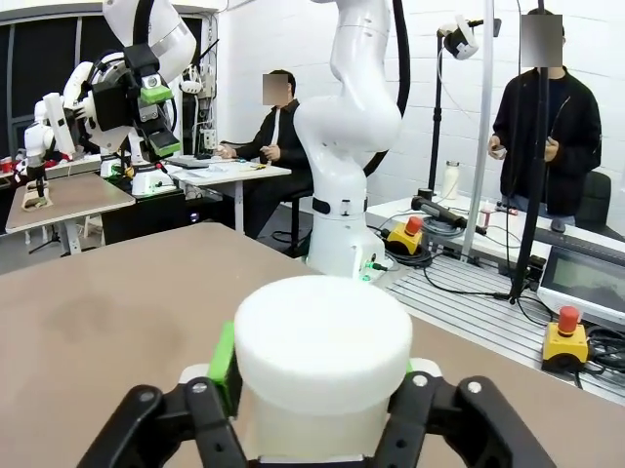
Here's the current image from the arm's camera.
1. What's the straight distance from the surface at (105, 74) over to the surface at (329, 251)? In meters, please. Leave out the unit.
0.52
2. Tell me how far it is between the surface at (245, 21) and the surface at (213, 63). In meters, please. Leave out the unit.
0.76
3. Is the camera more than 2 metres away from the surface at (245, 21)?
yes
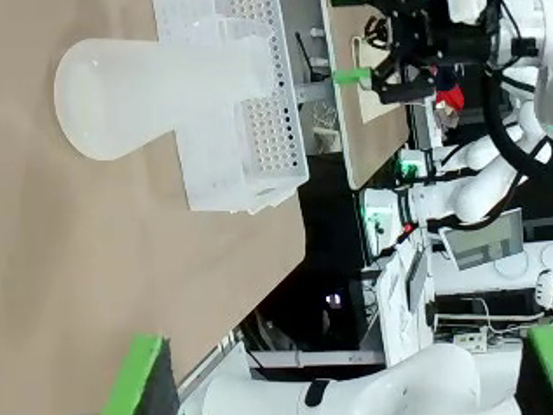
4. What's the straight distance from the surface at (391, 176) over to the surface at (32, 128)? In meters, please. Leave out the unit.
1.96
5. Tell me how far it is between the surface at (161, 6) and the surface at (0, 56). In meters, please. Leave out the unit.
0.25
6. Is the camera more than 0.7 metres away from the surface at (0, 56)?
no
